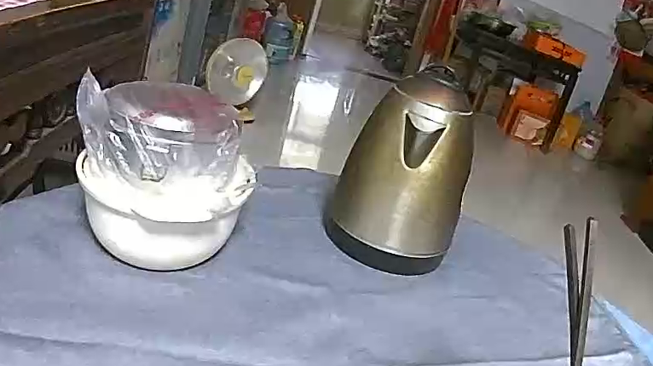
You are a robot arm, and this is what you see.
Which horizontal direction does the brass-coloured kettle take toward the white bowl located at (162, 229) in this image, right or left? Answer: left
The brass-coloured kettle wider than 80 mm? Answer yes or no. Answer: yes
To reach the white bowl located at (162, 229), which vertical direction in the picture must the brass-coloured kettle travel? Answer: down
